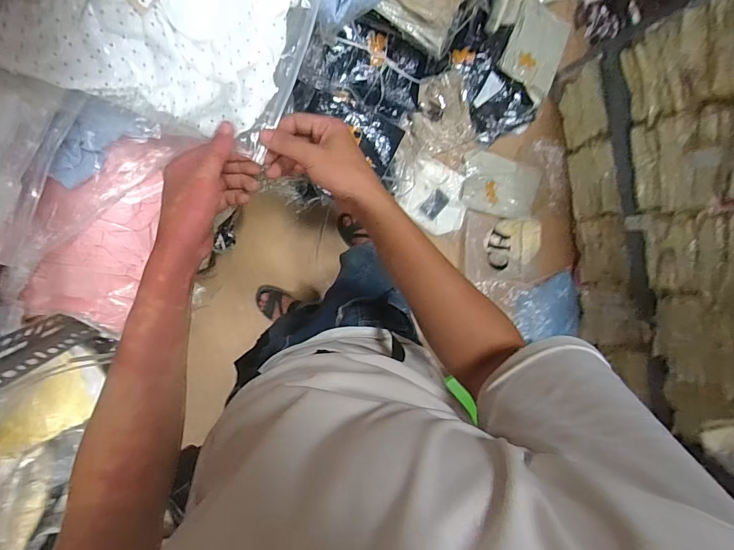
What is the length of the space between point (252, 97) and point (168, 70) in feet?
0.339

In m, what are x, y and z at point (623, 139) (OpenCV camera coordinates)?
(0.713, -0.378, 1.131)

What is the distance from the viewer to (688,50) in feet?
2.954

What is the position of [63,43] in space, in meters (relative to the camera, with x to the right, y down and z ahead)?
(-0.324, -0.247, 0.409)

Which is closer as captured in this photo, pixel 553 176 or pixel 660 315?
pixel 660 315

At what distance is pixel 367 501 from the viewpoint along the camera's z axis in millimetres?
225

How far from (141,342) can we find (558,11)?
1595 millimetres

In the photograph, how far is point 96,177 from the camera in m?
0.494

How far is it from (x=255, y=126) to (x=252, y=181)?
60mm

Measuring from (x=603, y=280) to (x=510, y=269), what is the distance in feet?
0.947

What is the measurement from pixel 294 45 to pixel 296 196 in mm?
723

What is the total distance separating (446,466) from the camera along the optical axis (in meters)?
0.229

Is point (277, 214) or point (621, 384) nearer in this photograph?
point (621, 384)

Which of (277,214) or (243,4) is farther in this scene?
(277,214)

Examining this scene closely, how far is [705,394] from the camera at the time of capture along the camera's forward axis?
1.013 meters

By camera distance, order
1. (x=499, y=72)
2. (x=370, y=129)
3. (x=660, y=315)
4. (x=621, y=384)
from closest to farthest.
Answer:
(x=621, y=384)
(x=370, y=129)
(x=660, y=315)
(x=499, y=72)

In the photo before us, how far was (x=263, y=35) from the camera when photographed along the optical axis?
425 millimetres

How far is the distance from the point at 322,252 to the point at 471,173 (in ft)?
1.895

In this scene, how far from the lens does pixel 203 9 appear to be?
412mm

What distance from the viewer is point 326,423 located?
0.310 metres

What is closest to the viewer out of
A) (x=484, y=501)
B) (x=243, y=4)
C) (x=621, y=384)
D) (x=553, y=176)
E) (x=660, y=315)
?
(x=484, y=501)

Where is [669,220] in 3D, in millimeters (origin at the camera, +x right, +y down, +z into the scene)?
(787, -143, 1064)

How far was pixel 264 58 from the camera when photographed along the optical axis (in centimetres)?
42.8
